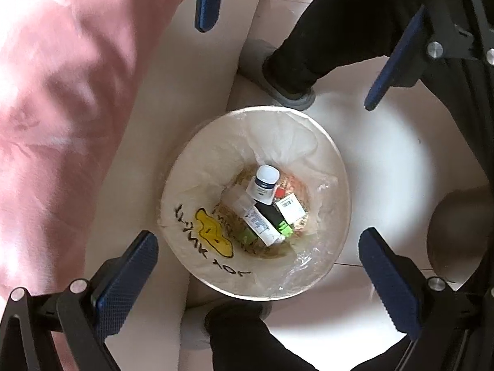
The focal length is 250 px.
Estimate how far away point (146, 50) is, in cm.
14.0
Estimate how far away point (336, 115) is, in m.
0.630
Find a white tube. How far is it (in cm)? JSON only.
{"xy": [258, 221], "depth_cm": 52.2}
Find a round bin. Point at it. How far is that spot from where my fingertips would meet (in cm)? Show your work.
Where the fingertips would meet: pixel (259, 228), depth ≈ 13.1 cm
Round bin: pixel (212, 272), depth ≈ 31.8 cm
Ahead = object depth − fingertip depth = 31.8 − 13.1 = 18.7 cm
Right of the fingertips ≈ -6.5 cm
Down from the fingertips ≈ 11.6 cm
Total distance = √(ahead² + right² + down²) = √(18.7² + (-6.5)² + 11.6²) = 22.9 cm
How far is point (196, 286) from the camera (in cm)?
53.4
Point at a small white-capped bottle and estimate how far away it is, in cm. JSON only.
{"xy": [265, 184], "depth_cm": 52.0}
